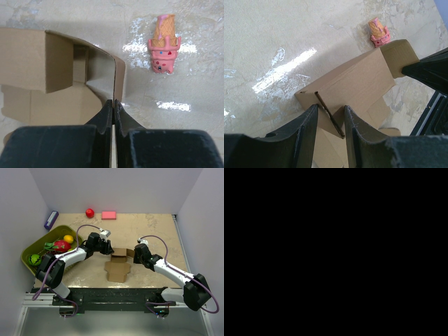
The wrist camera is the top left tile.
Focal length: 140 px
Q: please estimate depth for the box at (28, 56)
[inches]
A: 5.0 inches
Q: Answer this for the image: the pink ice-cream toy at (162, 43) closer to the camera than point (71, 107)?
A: Yes
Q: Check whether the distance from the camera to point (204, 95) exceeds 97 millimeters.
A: Yes
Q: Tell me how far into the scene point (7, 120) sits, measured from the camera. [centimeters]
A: 27.2 centimeters
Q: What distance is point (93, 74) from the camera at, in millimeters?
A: 225 millimeters
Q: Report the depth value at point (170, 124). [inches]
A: 8.5 inches
